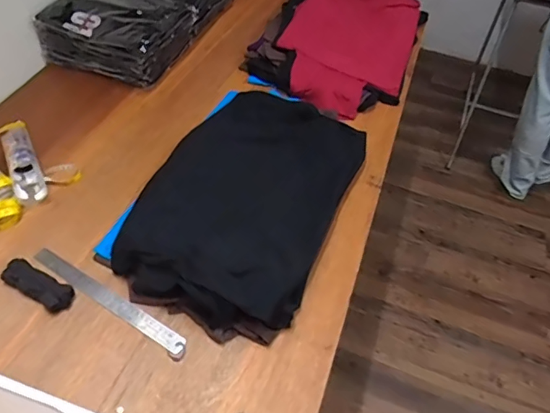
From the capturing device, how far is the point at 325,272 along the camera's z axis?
35.57 inches

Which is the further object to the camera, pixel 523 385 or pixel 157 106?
pixel 523 385

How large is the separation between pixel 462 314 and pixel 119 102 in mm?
1383

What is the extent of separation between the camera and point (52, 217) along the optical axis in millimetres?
936

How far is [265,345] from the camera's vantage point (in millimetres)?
797

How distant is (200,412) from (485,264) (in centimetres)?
149.9

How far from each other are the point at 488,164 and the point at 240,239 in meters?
1.713

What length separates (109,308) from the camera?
0.823 m

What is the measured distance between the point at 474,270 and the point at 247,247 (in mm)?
1346

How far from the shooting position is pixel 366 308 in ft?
5.666

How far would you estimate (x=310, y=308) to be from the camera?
0.850 meters

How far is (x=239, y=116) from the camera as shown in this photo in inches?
40.00

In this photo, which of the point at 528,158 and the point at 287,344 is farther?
the point at 528,158

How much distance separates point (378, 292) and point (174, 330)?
43.36 inches

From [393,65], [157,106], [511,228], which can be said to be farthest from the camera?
[511,228]

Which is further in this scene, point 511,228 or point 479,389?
point 511,228

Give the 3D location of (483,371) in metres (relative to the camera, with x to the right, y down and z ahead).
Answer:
(0.698, 0.551, 1.610)

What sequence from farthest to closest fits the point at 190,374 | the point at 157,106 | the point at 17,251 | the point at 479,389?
the point at 479,389
the point at 157,106
the point at 17,251
the point at 190,374

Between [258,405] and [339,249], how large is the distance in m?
0.327

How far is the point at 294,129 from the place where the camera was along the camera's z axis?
1031 millimetres

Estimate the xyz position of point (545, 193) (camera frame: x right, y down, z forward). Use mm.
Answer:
(1235, -60, 2144)

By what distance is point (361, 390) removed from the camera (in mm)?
1560

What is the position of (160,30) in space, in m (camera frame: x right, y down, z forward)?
(-0.276, -0.425, 1.137)
